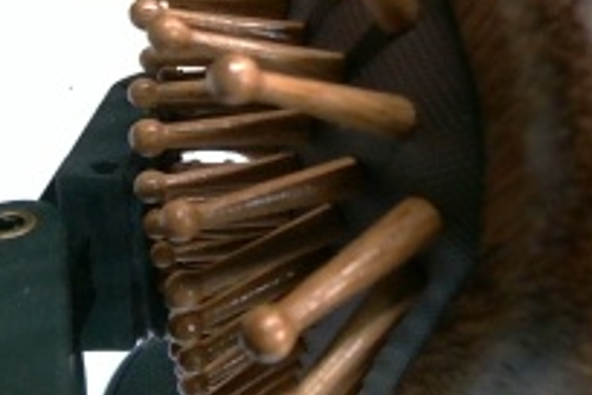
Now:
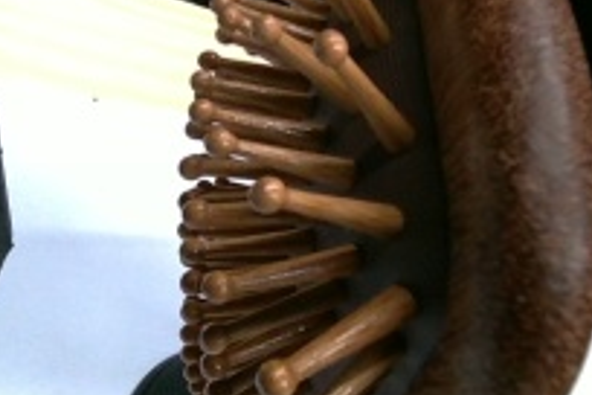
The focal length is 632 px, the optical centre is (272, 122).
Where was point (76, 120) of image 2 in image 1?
[51, 106]
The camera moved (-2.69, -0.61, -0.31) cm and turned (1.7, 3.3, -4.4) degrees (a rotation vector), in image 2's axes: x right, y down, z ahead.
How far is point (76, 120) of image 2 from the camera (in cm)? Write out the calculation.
Match in image 1: (51, 106)
Lens distortion: small
Corrected for the turn = (51, 106) rotated by (-1.7, -3.3, 4.4) degrees = (11, 106)
Parallax in x = 11 − 76 = -65 px
Pixels from centre = 11 − 272 = -261 px
Depth = (focal length × move right − pixels from centre × move ahead) / parallax = (632 × (-2.69) − (-261) × (-0.31)) / (-65) = (-1700.08 − 80.91) / (-65) = -1780.99 / (-65) = 27.4 cm
